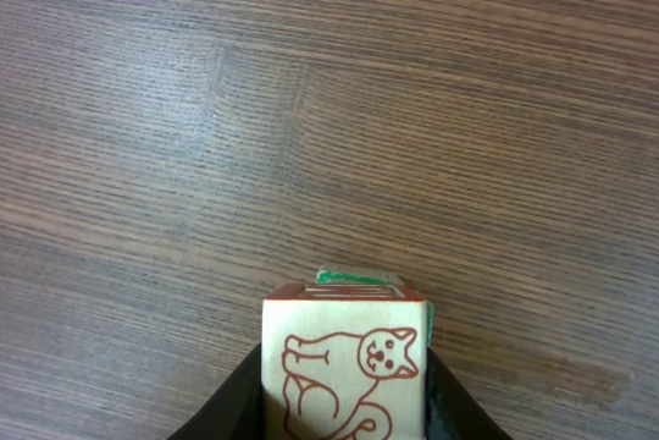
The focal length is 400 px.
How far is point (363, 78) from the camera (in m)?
0.16
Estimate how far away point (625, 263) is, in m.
0.16
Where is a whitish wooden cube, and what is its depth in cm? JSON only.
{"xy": [343, 355], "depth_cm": 7.8}
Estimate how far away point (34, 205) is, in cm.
17.8
